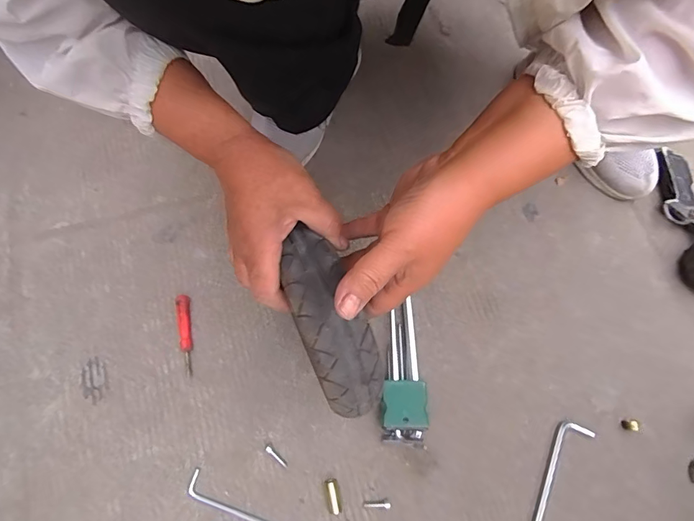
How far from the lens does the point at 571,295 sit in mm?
512

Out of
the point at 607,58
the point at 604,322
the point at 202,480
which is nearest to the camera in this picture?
the point at 607,58

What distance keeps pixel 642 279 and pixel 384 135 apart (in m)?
0.385

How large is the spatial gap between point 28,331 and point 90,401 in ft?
0.372

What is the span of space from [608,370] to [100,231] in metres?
0.647

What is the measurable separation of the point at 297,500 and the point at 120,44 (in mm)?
442

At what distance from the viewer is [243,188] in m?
0.285

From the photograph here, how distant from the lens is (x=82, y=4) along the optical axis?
0.236 metres

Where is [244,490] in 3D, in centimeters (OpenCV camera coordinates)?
(-11.1, 24.6, 41.9)

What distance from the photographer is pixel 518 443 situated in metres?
0.460

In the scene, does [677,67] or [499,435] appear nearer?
[677,67]

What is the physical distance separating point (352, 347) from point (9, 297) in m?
0.446

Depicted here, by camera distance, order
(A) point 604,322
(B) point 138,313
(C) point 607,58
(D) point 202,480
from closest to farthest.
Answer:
(C) point 607,58 → (D) point 202,480 → (B) point 138,313 → (A) point 604,322

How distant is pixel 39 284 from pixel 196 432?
26.5 centimetres

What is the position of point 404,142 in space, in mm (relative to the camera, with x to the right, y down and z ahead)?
(81, -169, 575)

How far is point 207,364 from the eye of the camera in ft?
1.478

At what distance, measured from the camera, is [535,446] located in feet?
1.511

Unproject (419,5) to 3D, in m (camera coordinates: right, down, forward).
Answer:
(0.069, -0.248, 0.391)

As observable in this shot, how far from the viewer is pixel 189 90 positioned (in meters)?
0.275

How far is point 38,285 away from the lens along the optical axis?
462 millimetres

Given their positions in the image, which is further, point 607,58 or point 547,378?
point 547,378

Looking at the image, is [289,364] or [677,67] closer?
[677,67]

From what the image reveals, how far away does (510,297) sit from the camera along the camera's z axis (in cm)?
50.5
